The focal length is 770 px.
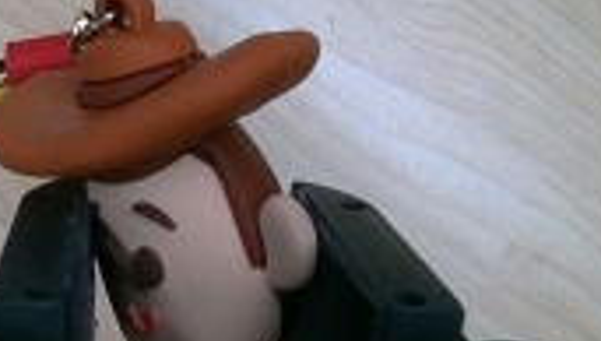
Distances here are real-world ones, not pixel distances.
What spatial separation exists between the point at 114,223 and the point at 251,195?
0.063 ft

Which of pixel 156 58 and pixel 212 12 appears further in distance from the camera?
pixel 212 12

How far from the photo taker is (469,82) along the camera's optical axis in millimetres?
291

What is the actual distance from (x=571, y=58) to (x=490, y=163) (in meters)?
0.049

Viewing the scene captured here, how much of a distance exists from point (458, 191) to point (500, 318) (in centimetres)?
4.8

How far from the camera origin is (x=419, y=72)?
28.6cm

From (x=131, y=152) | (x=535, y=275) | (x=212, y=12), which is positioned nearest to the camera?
(x=131, y=152)

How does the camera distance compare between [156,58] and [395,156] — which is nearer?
[156,58]

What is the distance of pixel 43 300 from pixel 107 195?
0.031 meters

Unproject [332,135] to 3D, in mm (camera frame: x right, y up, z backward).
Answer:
(10, 12, -275)

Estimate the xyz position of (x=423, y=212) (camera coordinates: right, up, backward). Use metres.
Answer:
(0.041, -0.015, -0.284)

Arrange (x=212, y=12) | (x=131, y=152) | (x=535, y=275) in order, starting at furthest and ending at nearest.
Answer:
(x=535, y=275)
(x=212, y=12)
(x=131, y=152)

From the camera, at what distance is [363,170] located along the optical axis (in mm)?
278

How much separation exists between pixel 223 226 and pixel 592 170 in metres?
0.236

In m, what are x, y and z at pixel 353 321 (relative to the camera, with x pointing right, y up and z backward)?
(0.005, -0.016, -0.084)

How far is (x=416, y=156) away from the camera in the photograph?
0.284 meters

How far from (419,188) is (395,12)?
0.203 ft

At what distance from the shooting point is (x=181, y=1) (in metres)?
0.260

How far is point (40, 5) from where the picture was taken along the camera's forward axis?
246 mm

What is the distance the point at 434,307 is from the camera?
0.080m

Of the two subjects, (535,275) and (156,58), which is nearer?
(156,58)

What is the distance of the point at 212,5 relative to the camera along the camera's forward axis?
0.264 metres

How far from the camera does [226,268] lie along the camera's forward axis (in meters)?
0.095
